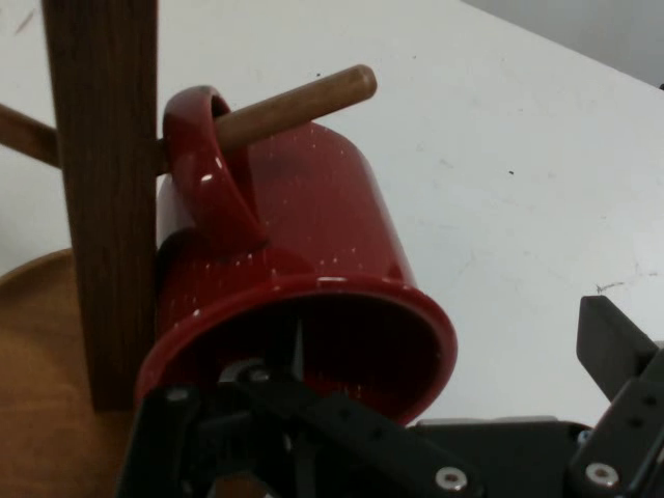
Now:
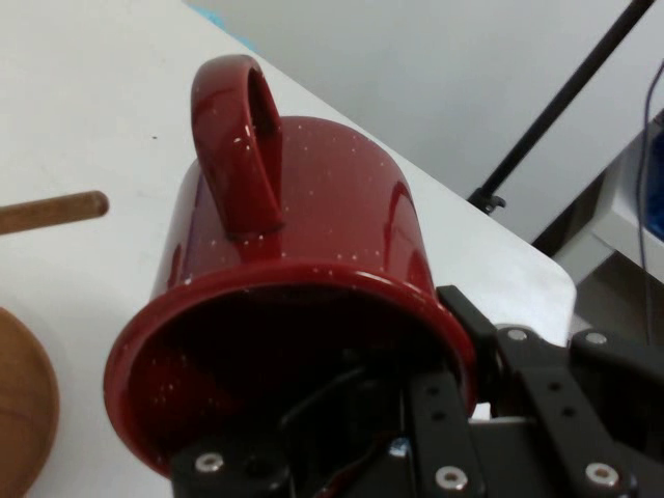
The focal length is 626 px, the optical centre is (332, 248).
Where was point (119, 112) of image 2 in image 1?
[277, 54]
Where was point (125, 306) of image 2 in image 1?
hidden
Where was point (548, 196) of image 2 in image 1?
out of view
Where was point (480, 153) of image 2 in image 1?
[646, 49]
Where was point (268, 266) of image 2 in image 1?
moved
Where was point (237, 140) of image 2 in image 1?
moved
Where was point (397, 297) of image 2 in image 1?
moved
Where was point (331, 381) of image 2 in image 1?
moved
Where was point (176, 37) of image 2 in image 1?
out of view
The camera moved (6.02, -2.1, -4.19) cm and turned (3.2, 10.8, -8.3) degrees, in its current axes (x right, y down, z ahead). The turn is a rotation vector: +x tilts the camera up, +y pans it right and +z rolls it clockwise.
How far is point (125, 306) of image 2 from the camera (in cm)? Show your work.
Match in image 1: hidden, so can't triangulate
Depth ≈ 38.9 cm
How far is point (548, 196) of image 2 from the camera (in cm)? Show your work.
Match in image 1: out of view, so can't triangulate
Depth ≈ 98.8 cm
